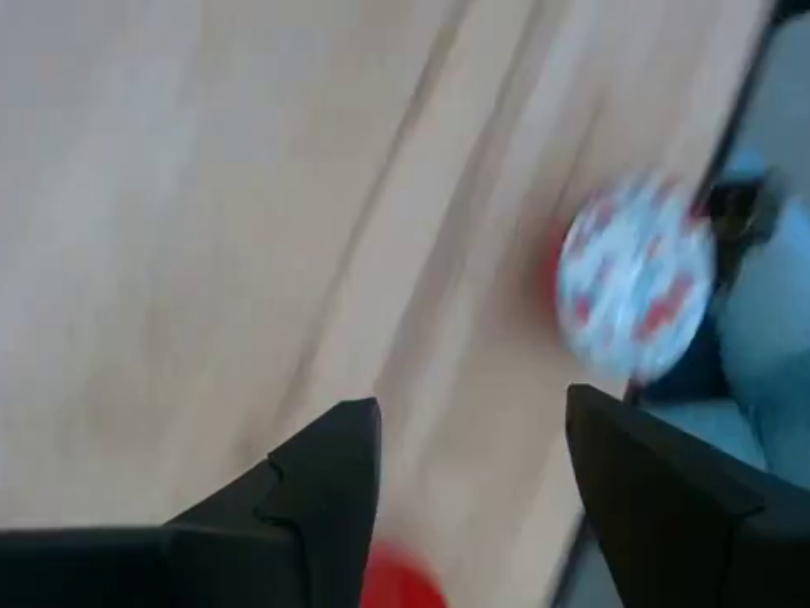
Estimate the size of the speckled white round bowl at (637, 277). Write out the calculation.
Physical span: about 12.5 cm
Edges: (596, 370), (672, 184)
Span in the image = sqrt((672 - 596)^2 + (370 - 184)^2) = 201 px
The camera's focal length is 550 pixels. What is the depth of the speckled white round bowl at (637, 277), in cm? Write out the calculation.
Depth = focal length * physical span / span in the image = 550 * 12.5 / 201 = 34.2 cm
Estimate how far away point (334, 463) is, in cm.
7.4
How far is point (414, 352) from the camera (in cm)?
32.8
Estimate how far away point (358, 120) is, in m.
0.306
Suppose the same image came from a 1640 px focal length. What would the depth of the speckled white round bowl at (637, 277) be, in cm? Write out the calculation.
Depth = focal length * physical span / span in the image = 1640 * 12.5 / 201 = 102.0 cm
